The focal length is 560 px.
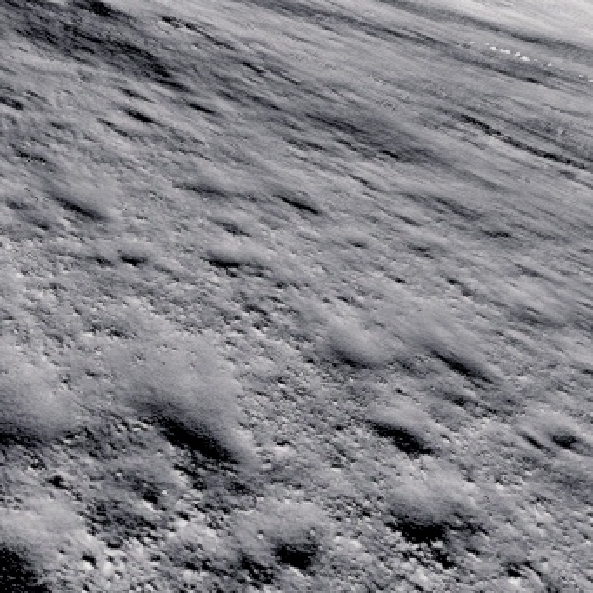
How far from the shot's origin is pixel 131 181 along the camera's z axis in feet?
29.0

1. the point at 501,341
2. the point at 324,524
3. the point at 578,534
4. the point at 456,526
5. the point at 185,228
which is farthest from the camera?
the point at 501,341

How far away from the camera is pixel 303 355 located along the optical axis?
23.0 ft

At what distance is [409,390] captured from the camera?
7224 mm

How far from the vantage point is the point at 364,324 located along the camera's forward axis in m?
7.99

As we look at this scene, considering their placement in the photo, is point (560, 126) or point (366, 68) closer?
point (366, 68)

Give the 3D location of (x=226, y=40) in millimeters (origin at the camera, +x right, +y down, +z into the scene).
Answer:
(-2496, -9048, 18674)

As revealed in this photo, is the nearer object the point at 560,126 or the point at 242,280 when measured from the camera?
the point at 242,280

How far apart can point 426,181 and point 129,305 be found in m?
9.04

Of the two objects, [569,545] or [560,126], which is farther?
[560,126]

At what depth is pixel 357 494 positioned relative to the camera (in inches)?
224

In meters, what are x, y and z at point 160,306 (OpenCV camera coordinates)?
(-1.70, 0.11, 6.73)

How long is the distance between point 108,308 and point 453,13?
64876mm

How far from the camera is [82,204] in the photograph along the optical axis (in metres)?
7.84

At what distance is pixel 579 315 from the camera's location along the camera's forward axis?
413 inches

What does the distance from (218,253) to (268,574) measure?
178 inches

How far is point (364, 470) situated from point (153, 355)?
8.13 feet

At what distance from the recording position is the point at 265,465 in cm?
554

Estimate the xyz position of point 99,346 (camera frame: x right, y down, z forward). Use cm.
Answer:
(-216, 54, 587)

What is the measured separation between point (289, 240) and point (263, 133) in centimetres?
461

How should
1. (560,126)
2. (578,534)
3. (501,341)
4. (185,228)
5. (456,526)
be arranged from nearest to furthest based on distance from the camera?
(456,526) < (578,534) < (185,228) < (501,341) < (560,126)

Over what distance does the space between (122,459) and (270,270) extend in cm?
392

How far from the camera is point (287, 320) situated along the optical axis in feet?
24.4
